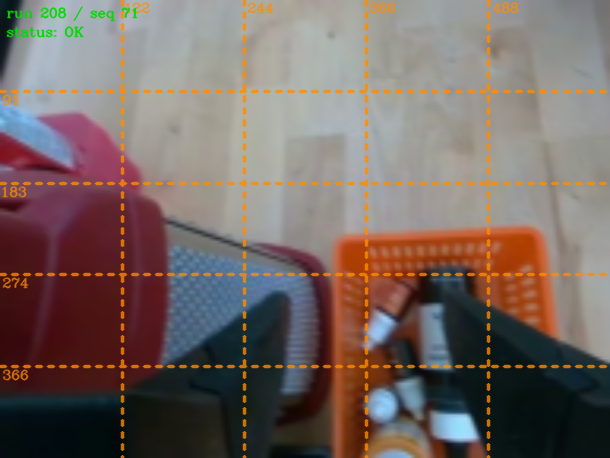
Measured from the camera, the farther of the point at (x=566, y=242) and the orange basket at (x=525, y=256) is the point at (x=566, y=242).
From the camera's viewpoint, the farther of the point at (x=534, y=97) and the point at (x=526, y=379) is the point at (x=534, y=97).
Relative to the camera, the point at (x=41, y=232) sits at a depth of 3.5in.
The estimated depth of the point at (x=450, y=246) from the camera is 9.1in.
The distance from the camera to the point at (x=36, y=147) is 10.2in.
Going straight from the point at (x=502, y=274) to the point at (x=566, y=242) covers 1.9in.
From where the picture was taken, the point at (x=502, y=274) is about 9.9in away.
